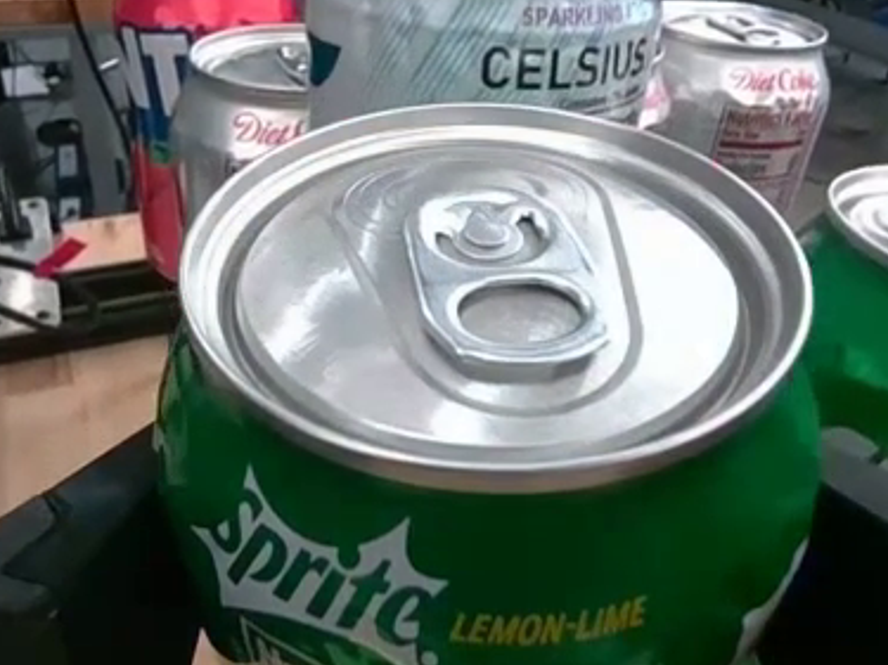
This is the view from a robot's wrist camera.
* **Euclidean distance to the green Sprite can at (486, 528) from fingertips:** 5 cm
